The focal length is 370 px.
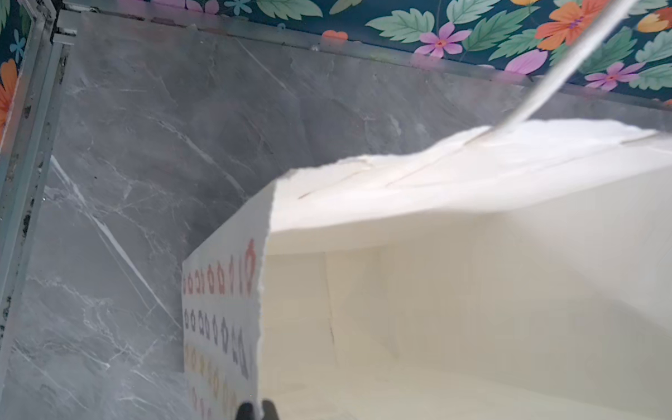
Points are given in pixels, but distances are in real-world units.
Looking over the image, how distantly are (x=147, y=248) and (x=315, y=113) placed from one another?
22.9 centimetres

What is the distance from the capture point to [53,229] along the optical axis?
308mm

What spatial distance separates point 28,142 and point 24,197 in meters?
0.058

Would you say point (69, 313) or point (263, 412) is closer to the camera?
point (263, 412)

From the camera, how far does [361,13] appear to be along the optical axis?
450mm

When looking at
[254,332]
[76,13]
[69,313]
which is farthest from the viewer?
[76,13]

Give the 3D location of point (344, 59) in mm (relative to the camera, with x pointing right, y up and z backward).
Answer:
(5, 168, -458)

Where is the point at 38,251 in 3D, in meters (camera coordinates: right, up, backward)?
(-0.275, -0.036, -0.299)

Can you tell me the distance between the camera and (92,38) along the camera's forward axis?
1.172ft

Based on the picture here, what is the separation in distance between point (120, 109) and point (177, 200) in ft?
0.362

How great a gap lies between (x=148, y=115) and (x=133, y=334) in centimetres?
20.6

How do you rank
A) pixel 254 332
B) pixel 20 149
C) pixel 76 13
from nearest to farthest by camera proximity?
pixel 254 332
pixel 20 149
pixel 76 13

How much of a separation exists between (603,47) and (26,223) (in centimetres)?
68.5

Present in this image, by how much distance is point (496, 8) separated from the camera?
45.9cm

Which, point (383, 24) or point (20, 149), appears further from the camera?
point (383, 24)

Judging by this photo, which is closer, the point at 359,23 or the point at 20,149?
the point at 20,149

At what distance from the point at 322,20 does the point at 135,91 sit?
23.2 centimetres

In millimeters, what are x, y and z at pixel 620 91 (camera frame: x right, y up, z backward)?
(384, 154, -617)

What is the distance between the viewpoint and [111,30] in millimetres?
366

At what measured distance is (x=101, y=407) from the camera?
29.4cm

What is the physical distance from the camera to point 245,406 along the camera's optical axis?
0.088 m

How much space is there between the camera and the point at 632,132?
0.568ft

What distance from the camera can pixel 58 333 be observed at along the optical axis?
0.293m
